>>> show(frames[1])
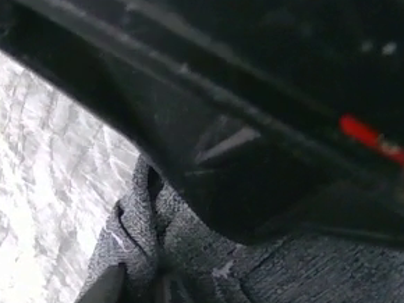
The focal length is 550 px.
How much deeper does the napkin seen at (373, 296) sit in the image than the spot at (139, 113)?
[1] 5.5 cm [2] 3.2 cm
[2]
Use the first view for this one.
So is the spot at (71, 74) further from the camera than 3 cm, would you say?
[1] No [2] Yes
[2]
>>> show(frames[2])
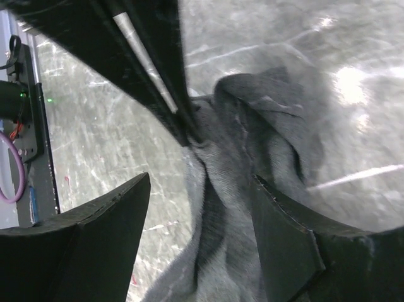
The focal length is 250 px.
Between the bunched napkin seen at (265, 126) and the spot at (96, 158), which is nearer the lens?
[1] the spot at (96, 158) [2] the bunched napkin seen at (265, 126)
[2]
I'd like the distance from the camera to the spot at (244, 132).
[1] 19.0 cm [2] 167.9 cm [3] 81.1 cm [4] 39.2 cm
[1]
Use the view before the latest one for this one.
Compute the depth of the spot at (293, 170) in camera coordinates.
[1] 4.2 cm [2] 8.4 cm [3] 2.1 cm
[2]
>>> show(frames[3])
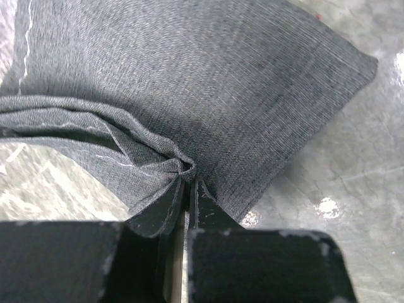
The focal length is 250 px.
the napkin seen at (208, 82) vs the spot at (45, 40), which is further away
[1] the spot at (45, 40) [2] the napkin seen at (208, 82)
[1]
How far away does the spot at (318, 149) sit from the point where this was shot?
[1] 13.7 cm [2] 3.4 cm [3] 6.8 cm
[1]
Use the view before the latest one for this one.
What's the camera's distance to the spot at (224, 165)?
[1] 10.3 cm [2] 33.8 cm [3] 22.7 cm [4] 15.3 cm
[4]
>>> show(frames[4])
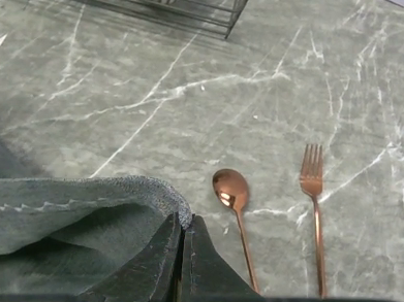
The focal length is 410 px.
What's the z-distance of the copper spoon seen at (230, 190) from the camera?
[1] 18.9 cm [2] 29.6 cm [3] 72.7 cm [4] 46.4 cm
[4]
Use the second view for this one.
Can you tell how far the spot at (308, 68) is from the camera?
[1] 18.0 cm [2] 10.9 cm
[1]
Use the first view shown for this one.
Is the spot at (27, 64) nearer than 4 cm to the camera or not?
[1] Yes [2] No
[2]
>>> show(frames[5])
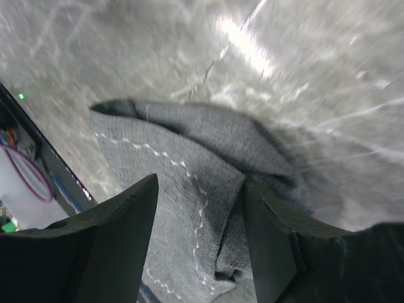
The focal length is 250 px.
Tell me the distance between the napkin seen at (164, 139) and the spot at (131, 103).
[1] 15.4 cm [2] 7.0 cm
[2]
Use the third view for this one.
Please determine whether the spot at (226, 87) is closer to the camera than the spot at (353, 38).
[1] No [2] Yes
[1]
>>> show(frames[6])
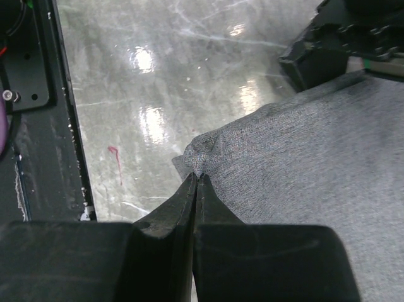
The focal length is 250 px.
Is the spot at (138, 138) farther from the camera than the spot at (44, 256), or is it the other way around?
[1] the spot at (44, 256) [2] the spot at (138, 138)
[2]
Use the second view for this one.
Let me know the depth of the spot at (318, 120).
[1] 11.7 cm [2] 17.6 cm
[2]
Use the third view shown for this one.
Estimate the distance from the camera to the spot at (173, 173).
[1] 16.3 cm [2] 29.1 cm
[1]
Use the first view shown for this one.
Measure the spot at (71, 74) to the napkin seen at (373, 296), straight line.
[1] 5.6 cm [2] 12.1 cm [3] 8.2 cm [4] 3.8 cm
[3]
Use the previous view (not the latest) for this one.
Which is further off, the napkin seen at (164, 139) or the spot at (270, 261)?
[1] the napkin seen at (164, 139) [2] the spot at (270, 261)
[1]
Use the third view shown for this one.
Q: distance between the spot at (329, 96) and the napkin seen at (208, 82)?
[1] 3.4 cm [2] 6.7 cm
[2]
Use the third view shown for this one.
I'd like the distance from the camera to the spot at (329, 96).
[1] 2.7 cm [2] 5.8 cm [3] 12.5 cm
[3]
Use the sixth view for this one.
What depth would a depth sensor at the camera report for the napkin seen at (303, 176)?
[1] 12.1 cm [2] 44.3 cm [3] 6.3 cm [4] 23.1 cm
[4]
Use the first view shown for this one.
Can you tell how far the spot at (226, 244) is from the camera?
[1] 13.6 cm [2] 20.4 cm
[1]
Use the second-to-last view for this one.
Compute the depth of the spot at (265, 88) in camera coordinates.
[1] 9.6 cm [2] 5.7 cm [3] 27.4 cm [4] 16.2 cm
[4]
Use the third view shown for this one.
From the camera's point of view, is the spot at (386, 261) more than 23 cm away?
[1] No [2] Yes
[1]
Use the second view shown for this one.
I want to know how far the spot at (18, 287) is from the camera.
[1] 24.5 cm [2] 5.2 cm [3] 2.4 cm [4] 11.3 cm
[2]
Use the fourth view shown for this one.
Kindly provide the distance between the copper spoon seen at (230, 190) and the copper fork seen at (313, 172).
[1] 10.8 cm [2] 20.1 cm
[1]
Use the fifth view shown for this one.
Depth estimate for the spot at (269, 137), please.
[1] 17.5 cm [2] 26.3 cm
[1]
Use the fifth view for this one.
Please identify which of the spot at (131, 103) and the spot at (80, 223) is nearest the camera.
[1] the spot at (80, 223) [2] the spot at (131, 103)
[1]
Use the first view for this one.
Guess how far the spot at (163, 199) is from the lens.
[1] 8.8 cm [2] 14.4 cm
[2]
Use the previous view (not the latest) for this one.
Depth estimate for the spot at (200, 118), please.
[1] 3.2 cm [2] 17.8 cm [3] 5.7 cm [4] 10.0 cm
[2]
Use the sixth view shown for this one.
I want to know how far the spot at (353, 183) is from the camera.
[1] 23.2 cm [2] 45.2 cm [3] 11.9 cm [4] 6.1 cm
[1]
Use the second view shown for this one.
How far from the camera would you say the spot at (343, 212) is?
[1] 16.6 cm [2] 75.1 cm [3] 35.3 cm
[1]
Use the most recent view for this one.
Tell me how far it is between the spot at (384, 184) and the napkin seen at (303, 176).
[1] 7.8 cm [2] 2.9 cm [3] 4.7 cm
[1]
